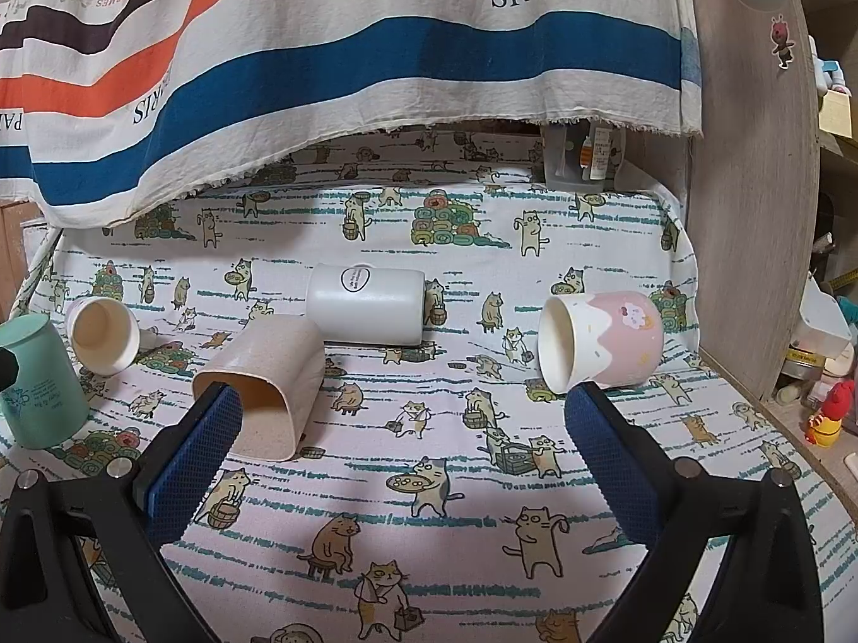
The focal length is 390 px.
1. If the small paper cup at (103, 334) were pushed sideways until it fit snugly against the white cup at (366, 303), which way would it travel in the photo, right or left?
right
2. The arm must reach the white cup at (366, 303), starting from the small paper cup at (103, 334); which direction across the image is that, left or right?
right
